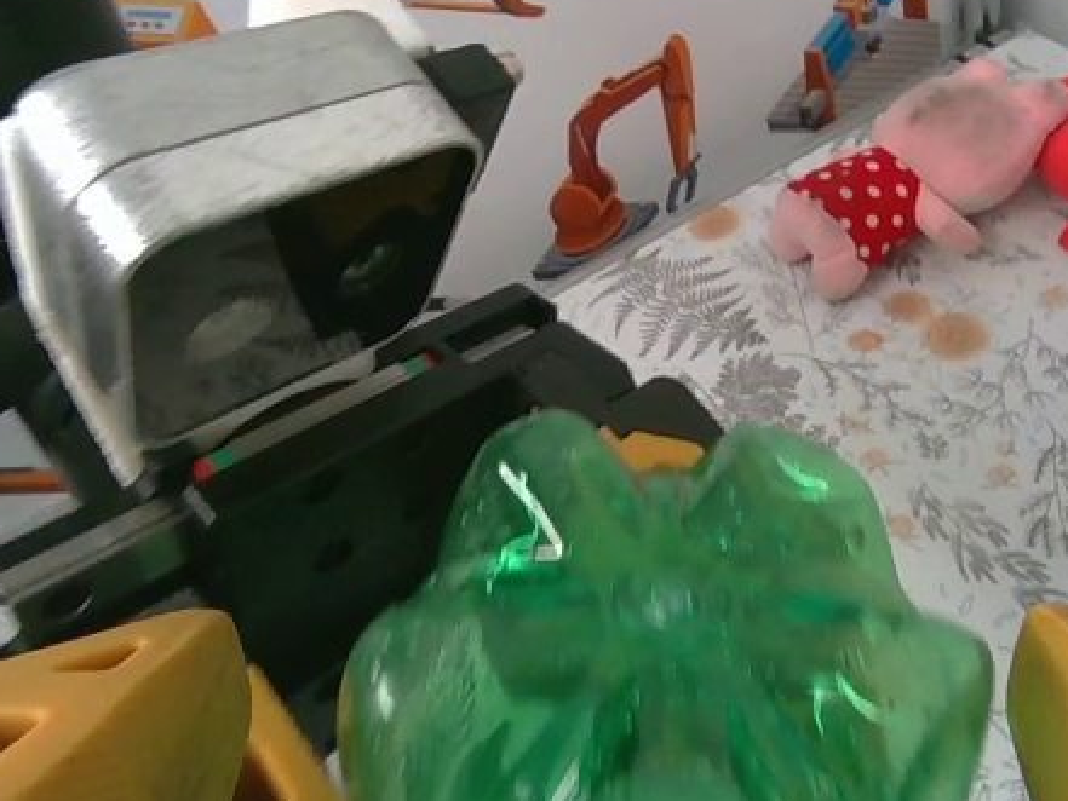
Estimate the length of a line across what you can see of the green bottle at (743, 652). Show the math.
Actual span: about 5.8 cm
Edge pixels: (354, 652), (986, 652)
Span in pixels = 986 - 354 = 632 px
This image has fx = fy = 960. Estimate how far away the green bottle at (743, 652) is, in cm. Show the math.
Distance = focal length * actual span / span in pixels = 960 * 5.8 / 632 = 8.8 cm
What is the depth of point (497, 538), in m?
0.097
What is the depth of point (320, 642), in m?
0.159
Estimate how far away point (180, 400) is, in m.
0.124
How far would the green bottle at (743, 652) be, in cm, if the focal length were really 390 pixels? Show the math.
Distance = focal length * actual span / span in pixels = 390 * 5.8 / 632 = 3.6 cm
